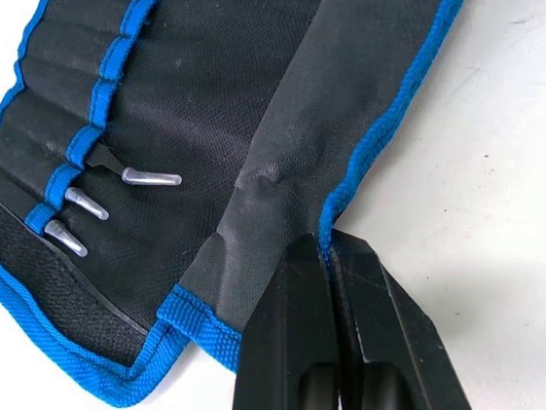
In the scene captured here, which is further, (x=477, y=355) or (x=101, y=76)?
(x=101, y=76)

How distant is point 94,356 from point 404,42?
0.13 m

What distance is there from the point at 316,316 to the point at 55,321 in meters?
0.11

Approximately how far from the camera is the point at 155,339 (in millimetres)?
116

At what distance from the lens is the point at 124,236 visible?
0.14 metres

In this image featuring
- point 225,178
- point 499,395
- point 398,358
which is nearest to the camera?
point 398,358

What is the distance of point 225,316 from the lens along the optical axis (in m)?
0.10

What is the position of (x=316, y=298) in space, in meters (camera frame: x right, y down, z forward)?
(0.008, 0.016, 0.067)

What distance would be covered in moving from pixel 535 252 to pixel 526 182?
0.059 feet

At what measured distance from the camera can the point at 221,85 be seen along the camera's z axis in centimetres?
13.0

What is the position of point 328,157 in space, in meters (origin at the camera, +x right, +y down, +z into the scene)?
(0.015, -0.013, 0.105)

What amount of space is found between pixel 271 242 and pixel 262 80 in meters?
0.06

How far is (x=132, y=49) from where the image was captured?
151mm

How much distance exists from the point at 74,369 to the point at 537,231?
14.1 cm

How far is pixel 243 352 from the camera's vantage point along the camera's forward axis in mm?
63

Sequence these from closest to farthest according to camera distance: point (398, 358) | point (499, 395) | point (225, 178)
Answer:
point (398, 358)
point (499, 395)
point (225, 178)

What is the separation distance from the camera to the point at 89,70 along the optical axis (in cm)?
15.5

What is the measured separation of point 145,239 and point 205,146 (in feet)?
0.12

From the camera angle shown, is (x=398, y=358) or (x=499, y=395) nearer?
(x=398, y=358)

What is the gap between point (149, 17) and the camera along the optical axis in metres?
0.15

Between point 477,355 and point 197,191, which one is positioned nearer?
point 477,355

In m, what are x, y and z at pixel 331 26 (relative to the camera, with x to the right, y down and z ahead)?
(0.017, -0.051, 0.109)

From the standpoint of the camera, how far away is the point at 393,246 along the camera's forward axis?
105mm
